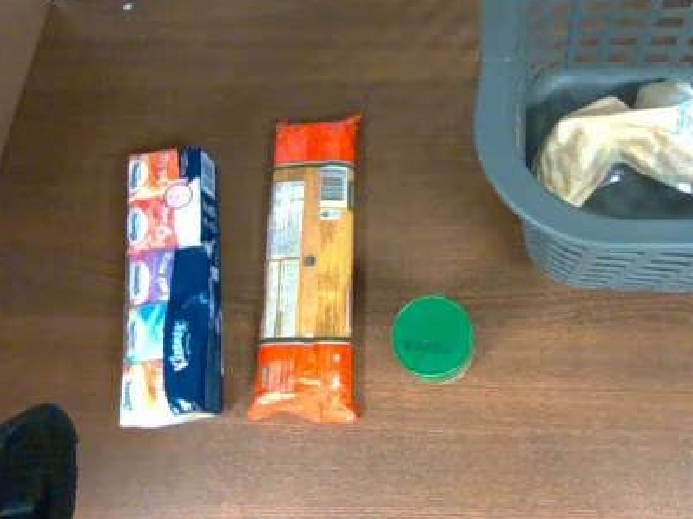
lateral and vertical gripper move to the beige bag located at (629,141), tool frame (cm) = right by 17; down by 7
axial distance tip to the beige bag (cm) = 41
